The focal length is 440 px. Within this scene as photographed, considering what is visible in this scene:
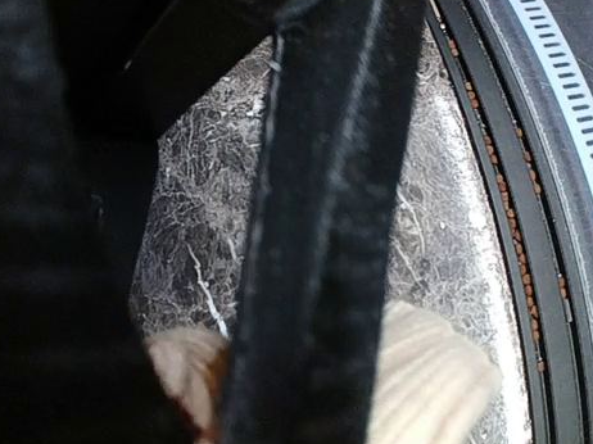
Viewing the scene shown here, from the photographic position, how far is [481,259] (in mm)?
310

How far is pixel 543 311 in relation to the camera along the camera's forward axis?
0.291 meters

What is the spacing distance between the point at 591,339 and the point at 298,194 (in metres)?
0.343

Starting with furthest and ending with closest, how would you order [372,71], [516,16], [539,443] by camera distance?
[516,16] > [539,443] > [372,71]

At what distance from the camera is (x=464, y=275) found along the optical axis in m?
0.310

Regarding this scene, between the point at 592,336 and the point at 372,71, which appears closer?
the point at 372,71

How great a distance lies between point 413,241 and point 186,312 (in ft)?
0.609

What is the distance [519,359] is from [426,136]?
0.187 metres

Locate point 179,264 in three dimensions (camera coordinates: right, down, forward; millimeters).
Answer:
(-96, 36, 352)

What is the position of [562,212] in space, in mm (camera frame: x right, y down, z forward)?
(210, -7, 304)

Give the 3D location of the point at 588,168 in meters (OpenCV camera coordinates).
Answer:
(0.240, -0.042, 0.306)

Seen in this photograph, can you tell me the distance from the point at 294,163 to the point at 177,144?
1.192 feet

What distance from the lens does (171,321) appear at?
0.341 metres

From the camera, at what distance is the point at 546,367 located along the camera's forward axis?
0.930ft

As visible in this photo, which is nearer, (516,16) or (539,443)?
(539,443)

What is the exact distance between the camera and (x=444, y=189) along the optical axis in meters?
0.328

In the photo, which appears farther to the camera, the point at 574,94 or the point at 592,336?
the point at 574,94

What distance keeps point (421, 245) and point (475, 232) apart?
0.043 m

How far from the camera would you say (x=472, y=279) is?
0.308 metres

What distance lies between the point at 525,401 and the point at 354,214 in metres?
0.322

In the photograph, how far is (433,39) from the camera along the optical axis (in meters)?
0.360

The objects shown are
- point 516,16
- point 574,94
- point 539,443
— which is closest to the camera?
point 539,443

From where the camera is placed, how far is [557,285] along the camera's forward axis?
0.962 ft
